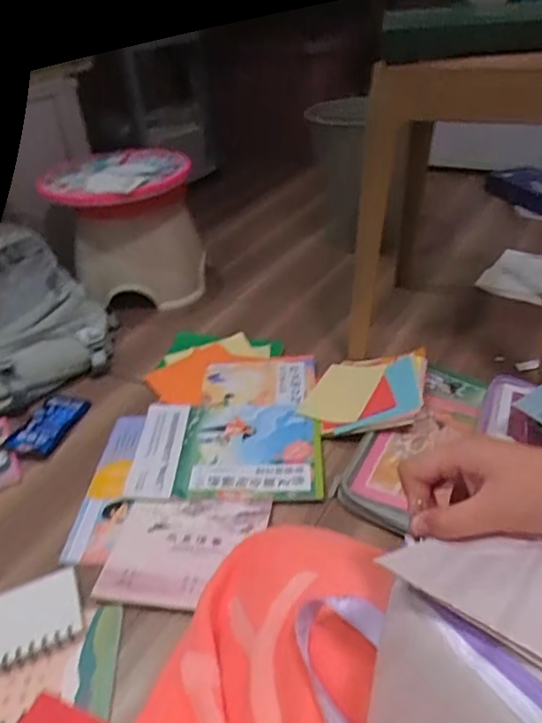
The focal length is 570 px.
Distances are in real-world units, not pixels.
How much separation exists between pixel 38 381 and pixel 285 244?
0.76 m

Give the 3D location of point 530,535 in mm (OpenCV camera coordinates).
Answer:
(156, 104, 344)

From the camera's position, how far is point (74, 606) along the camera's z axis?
0.62 metres

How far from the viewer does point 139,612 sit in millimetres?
617

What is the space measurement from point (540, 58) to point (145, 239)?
0.73 meters

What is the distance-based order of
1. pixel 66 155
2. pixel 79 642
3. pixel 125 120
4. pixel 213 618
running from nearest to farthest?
pixel 213 618
pixel 79 642
pixel 66 155
pixel 125 120

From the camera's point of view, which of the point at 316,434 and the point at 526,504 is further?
the point at 316,434

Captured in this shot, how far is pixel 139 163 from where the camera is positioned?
1117 mm

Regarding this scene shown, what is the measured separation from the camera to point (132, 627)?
606 mm

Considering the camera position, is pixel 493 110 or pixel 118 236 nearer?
pixel 493 110

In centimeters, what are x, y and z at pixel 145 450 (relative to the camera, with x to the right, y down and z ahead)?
(-17.6, 12.4, 80.1)

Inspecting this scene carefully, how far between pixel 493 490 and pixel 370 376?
1.823ft

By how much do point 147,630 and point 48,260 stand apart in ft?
2.40

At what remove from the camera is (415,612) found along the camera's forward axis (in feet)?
1.02

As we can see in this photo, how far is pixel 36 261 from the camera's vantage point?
1.05m

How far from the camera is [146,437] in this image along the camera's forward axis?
2.677 feet

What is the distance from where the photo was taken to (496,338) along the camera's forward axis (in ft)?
3.45

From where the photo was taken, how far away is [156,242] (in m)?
1.13

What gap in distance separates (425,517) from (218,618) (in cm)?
20.5

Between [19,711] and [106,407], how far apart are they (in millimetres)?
459

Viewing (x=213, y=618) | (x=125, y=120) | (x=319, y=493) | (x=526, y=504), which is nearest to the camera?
(x=526, y=504)

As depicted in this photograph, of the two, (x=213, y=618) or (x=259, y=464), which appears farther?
(x=259, y=464)

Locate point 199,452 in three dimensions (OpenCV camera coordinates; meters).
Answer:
(-0.100, 0.127, 0.806)
